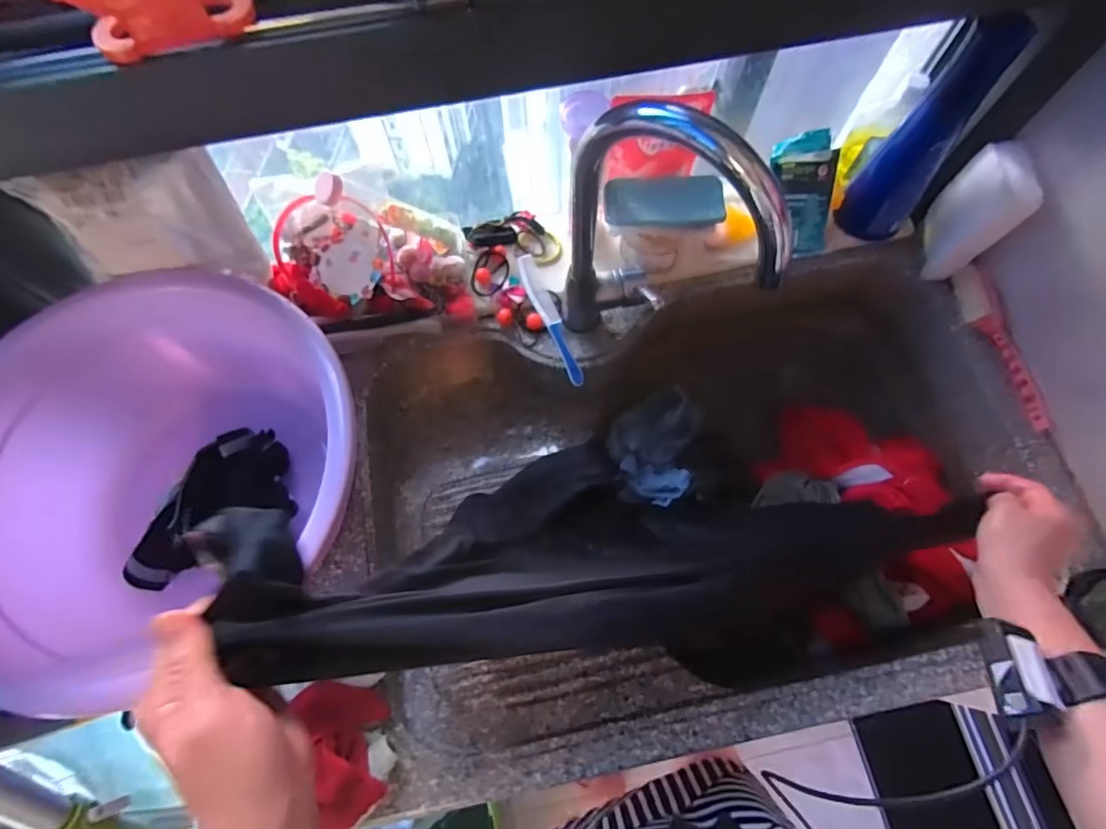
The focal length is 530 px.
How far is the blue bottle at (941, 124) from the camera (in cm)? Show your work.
Edges: (1022, 12), (852, 238)
Physical size ~ 31.6 cm
Apparent size = sqrt((1022 - 852)**2 + (238 - 12)**2) = 283 px
Distance from the camera = focal length * physical size / apparent size = 530 * 31.6 / 283 = 59.2 cm
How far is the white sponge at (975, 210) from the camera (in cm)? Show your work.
Edges: (921, 273), (1038, 179)
Physical size ~ 18.2 cm
Apparent size = sqrt((1038 - 921)**2 + (273 - 179)**2) = 150 px
Distance from the camera = focal length * physical size / apparent size = 530 * 18.2 / 150 = 64.3 cm
